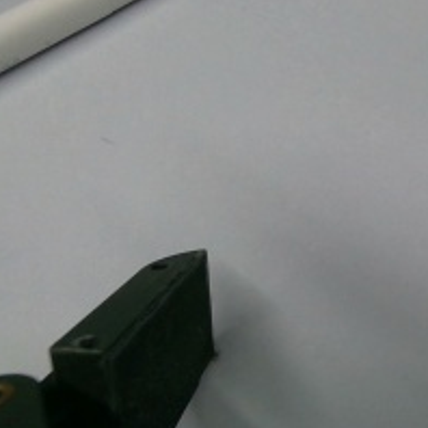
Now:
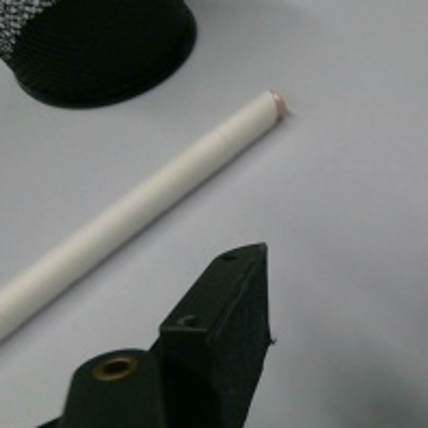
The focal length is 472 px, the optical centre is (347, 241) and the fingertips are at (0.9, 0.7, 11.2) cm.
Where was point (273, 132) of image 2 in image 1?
out of view
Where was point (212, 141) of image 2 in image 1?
out of view
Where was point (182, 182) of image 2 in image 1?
[42, 30]
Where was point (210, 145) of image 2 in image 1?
out of view
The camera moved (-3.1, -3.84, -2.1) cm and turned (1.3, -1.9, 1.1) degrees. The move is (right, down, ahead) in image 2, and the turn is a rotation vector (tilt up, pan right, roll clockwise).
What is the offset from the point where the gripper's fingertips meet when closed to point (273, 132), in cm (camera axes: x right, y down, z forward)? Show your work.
Same point in image 1: out of view, so can't triangulate
Estimated depth ~ 18.8 cm
Right of the camera = (x - centre x) * depth / focal length = (273 - 347) * 18.8 / 472 = -2.9 cm
Down from the camera = (y - centre y) * depth / focal length = (132 - 241) * 18.8 / 472 = -4.3 cm
From the fingertips = (right, down, depth) - fingertips = (-2.9, -4.3, 18.8) - (0.9, 0.7, 11.2) = (-3.8, -5.0, 7.6) cm
Between the fingers? no
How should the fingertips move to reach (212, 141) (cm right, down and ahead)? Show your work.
Same point in image 1: out of view, so can't triangulate
Estimated depth ~ 17.3 cm
Right of the camera = (x - centre x) * depth / focal length = (212 - 347) * 17.3 / 472 = -4.9 cm
Down from the camera = (y - centre y) * depth / focal length = (141 - 241) * 17.3 / 472 = -3.7 cm
From the fingertips = (right, down, depth) - fingertips = (-4.9, -3.7, 17.3) - (0.9, 0.7, 11.2) = (-5.8, -4.4, 6.1) cm
Between the fingers? no
